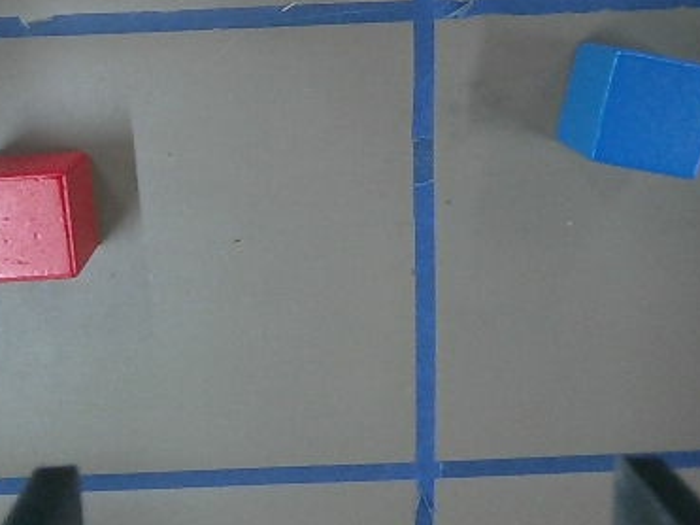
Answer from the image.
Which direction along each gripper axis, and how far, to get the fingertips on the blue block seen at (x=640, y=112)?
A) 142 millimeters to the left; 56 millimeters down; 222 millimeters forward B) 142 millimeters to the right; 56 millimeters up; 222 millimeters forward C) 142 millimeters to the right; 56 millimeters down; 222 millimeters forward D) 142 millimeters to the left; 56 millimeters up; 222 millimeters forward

B) 142 millimeters to the right; 56 millimeters up; 222 millimeters forward

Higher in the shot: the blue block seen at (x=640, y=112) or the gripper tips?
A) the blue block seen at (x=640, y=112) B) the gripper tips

A) the blue block seen at (x=640, y=112)

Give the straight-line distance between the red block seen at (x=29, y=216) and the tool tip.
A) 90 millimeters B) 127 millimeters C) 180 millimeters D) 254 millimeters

D) 254 millimeters

